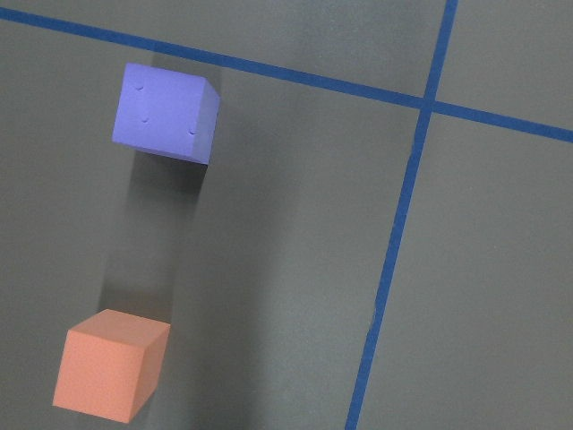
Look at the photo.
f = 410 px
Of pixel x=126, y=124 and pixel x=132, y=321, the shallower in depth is pixel x=126, y=124.
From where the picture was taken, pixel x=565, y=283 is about 14.5 inches away.
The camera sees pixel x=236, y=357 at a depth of 14.7 inches.
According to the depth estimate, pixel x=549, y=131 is 14.4 inches from the camera.
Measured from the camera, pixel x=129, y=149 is 14.6 inches away.
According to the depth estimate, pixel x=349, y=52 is 14.5 inches from the camera.
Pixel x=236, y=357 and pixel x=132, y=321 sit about 3.8 inches from each other.
